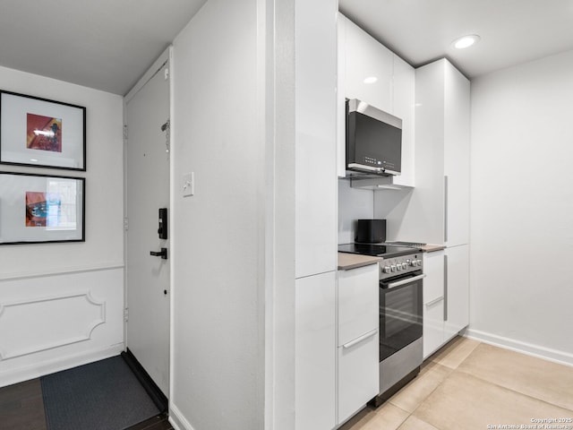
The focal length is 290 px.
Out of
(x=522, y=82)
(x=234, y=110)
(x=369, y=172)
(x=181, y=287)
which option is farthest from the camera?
(x=522, y=82)

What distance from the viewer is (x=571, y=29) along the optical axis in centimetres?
208

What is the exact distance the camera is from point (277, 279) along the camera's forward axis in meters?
1.17

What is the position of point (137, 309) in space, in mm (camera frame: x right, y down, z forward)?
(-1241, 786, 2424)

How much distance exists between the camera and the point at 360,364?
1.64 meters

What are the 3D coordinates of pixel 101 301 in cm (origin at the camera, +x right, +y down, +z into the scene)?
(-164, 77, 259)

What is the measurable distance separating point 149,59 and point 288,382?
224 cm

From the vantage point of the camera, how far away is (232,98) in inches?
52.6

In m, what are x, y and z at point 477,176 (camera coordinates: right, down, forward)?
(1.85, -0.37, 2.82)

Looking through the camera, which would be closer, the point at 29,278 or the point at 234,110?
the point at 234,110

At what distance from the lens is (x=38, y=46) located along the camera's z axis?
6.19 ft

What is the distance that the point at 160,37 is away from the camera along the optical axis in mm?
1806

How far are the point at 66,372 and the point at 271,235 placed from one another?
7.92 feet

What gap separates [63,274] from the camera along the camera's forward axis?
2.41 meters

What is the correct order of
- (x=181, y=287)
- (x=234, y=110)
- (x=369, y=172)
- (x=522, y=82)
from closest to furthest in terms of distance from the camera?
(x=234, y=110) < (x=181, y=287) < (x=369, y=172) < (x=522, y=82)

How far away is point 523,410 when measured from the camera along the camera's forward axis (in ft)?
5.97

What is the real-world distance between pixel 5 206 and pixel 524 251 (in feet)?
13.8

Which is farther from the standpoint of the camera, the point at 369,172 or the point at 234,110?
the point at 369,172

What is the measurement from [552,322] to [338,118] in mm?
2511

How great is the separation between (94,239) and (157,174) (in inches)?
41.3

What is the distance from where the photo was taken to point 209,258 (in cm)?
149

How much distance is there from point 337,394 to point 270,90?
4.92 feet
